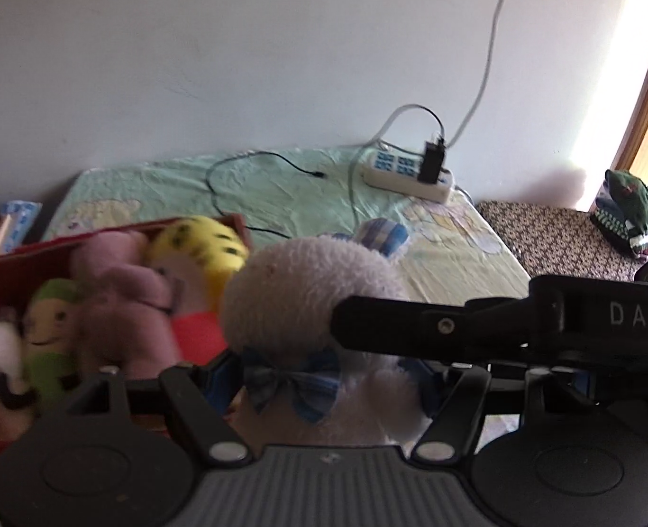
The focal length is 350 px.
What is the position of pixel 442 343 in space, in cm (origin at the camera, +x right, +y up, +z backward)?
(3.4, -2.3, -9.7)

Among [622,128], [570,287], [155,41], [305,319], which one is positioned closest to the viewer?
[570,287]

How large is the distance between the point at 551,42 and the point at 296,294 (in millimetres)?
975

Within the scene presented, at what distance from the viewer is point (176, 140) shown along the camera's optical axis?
0.625 m

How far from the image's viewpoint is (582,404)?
6.8cm

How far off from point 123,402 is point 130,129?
0.667 m

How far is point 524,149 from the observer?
2.818ft

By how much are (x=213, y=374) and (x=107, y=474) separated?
0.061 metres

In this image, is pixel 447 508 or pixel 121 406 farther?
pixel 121 406

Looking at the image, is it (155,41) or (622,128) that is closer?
(155,41)

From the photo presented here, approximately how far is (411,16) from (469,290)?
1.756ft

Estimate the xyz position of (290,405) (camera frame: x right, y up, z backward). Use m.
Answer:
(-0.011, -0.046, -0.109)

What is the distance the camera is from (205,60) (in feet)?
1.755

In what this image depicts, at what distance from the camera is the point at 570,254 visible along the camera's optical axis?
0.771 m

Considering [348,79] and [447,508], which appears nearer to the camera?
[447,508]

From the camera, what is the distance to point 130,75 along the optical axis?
0.507 m

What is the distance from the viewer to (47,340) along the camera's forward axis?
0.667 ft

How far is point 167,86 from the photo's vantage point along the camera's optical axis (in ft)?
1.792

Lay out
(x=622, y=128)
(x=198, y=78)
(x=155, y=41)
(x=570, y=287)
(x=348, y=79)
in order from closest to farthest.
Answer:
(x=570, y=287), (x=155, y=41), (x=198, y=78), (x=348, y=79), (x=622, y=128)

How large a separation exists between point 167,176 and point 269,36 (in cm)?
31.6

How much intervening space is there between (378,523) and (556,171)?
122.8 cm

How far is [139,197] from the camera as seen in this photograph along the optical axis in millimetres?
539

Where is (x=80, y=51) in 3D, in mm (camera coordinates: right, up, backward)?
(-444, 380, -436)
